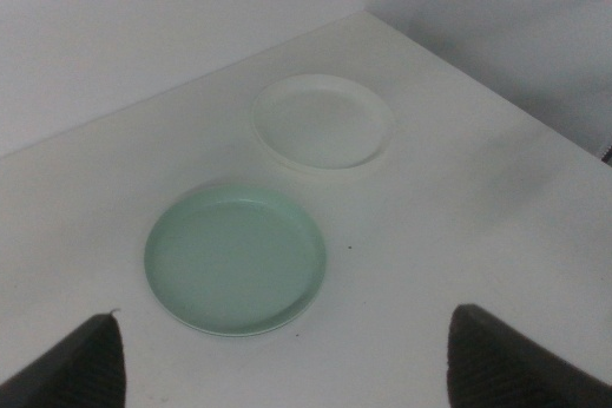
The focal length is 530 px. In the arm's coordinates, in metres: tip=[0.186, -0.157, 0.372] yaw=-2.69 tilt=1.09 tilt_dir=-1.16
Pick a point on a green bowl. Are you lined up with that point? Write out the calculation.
Green bowl: at (234, 260)
Spot straight below the gripper: below the image
Offset right in the image ≈ -0.014 m
Offset up in the image ≈ 0.270 m
Image right, in the arm's axes = (cos(yaw), sin(yaw)) = (cos(-2.69), sin(-2.69)) = (-0.900, -0.436)
Image up, in the arm's axes = (-sin(yaw), cos(yaw)) = (0.436, -0.900)
Move = offset right * image right + offset up * image up = -0.014 * (-0.900, -0.436) + 0.270 * (0.436, -0.900) = (0.130, -0.237) m
New position = tip + move = (0.186, -0.157) + (0.130, -0.237) = (0.316, -0.394) m
Distance to move = sqrt(0.130^2 + (-0.237)^2) = 0.270 m
Lined up (within 0.02 m)? 0.270 >= 0.02, so no
